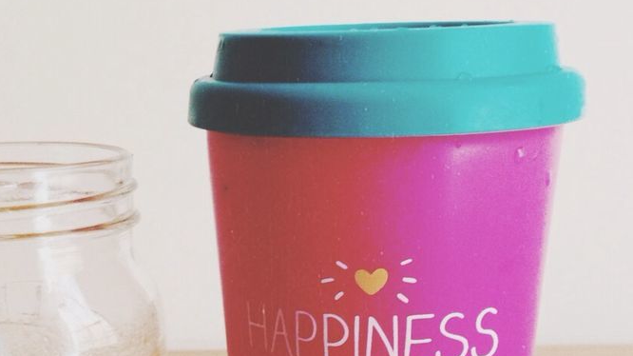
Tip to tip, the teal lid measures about 0.087 meters.
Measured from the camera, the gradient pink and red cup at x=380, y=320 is 0.363 meters away.
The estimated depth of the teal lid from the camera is 0.349 meters.
